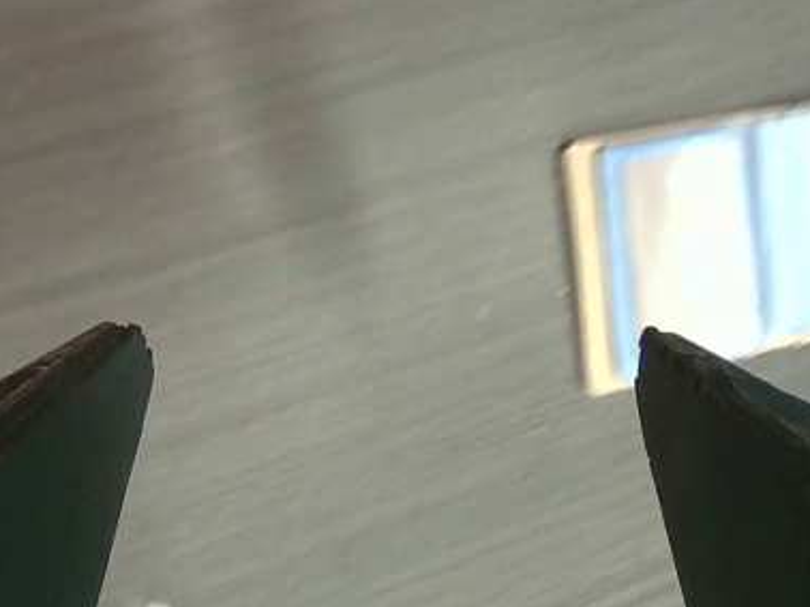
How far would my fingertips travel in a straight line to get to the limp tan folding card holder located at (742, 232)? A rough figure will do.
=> 0.25 m
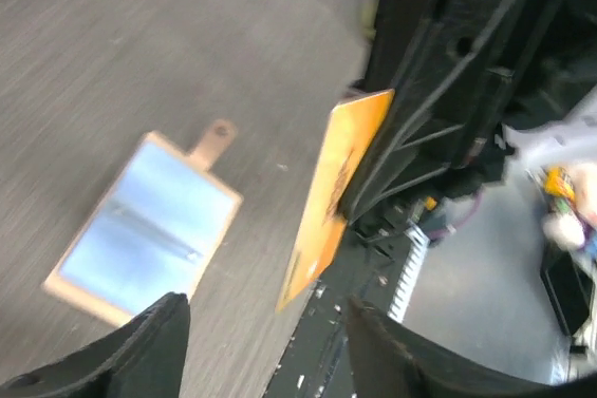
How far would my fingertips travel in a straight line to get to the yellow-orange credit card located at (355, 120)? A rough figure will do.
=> 0.07 m
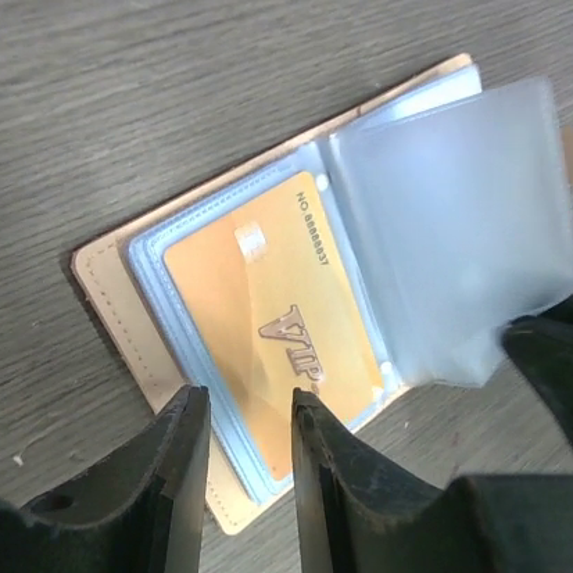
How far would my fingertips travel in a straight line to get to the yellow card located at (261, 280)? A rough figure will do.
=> 0.04 m
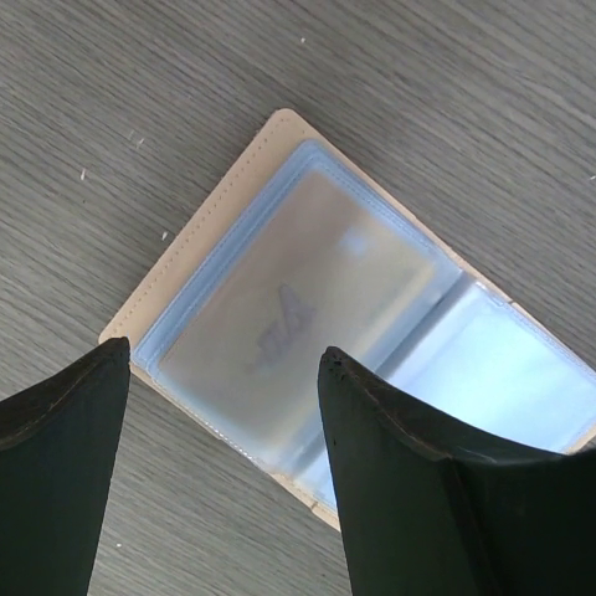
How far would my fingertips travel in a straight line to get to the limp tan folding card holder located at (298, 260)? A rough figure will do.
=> 0.04 m
